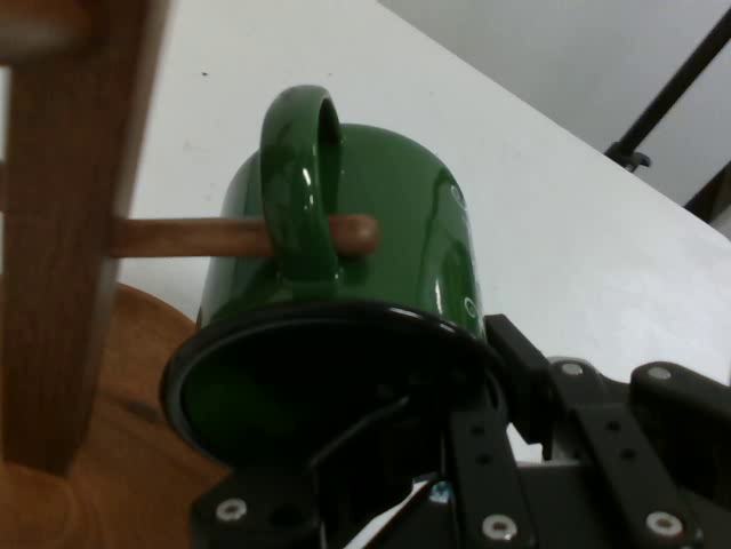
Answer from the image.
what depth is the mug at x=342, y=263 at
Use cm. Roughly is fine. 15 centimetres.
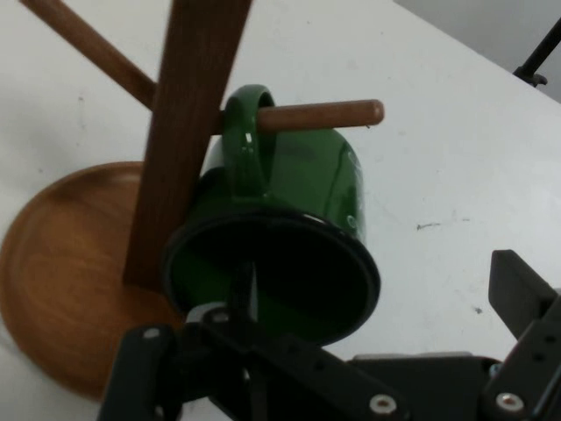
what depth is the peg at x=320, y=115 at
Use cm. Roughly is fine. 19 centimetres.
